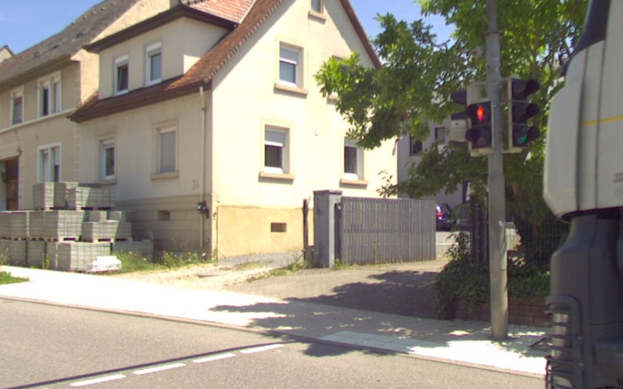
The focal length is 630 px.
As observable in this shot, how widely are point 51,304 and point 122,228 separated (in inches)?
278

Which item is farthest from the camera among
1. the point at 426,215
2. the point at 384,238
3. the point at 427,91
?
the point at 426,215

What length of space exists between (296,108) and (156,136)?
179 inches

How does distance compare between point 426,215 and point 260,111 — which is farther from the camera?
point 260,111

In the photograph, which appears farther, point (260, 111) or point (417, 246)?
point (260, 111)

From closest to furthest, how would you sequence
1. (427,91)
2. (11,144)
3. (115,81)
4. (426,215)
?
(427,91) → (426,215) → (115,81) → (11,144)

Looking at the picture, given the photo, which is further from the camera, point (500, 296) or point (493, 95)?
point (500, 296)

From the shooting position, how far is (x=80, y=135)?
77.4 feet

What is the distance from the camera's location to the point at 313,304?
11004 mm

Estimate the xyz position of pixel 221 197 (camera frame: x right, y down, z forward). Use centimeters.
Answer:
(-260, 9, 1816)

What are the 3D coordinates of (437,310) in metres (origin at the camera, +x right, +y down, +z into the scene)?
(1.96, 1.75, 9.71)

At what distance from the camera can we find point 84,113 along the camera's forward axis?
2277cm

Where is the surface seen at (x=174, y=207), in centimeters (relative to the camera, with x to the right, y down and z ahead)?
(-418, 39, 1923)

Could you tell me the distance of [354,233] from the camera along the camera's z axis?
15136 mm

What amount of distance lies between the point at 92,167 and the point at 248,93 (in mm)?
7438

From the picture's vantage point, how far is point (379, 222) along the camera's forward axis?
1577 centimetres

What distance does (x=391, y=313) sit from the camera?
9829 mm

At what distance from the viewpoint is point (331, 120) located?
2143 centimetres

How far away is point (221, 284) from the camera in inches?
550

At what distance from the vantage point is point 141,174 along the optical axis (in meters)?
20.6

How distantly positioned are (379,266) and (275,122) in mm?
6243

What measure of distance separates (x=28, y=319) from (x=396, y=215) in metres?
9.32

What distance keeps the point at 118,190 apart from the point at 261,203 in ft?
18.2
